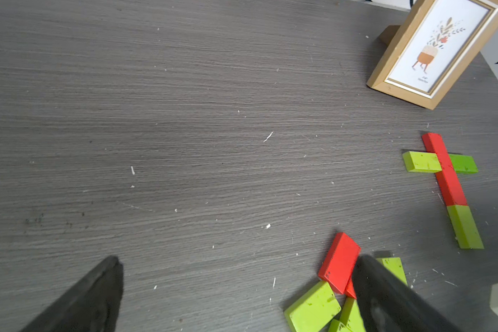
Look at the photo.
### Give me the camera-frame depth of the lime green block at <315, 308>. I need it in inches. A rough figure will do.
10 inches

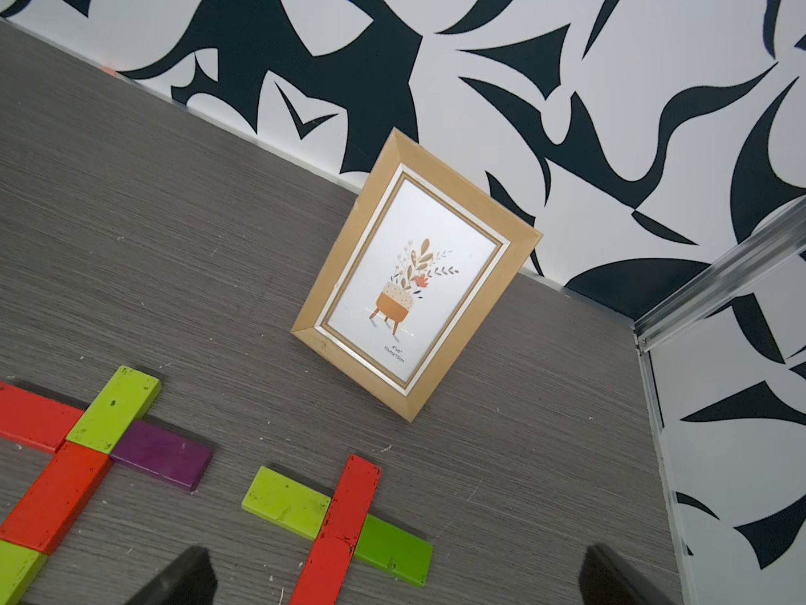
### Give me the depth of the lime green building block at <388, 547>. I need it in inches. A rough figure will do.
12 inches

